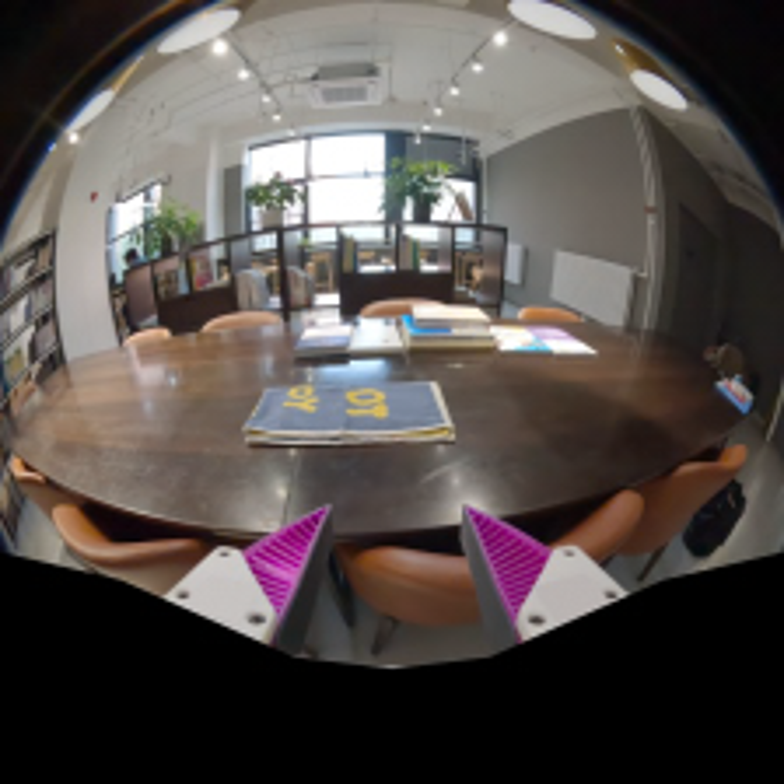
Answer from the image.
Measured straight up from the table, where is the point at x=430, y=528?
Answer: approximately 0 inches
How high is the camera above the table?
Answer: approximately 13 inches
